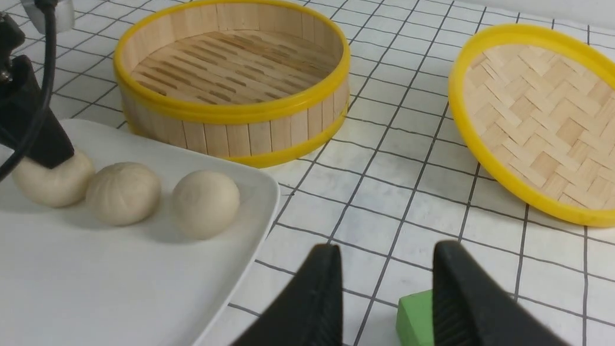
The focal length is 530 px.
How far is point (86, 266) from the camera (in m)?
0.38
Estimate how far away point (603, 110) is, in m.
0.52
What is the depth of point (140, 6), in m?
0.72
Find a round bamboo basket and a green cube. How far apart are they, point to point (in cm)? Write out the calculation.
Round bamboo basket: at (232, 62), depth ~ 55.4 cm
Green cube: at (415, 303), depth ~ 33.4 cm
Offset in the image plane ~ 25.0 cm
Depth offset = 55.4 - 33.4 = 22.0 cm
Total distance = sqrt(offset in the image plane**2 + depth offset**2) = sqrt(25.0**2 + 22.0**2) = 33.3 cm
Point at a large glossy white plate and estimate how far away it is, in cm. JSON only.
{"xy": [90, 285], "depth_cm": 36.9}
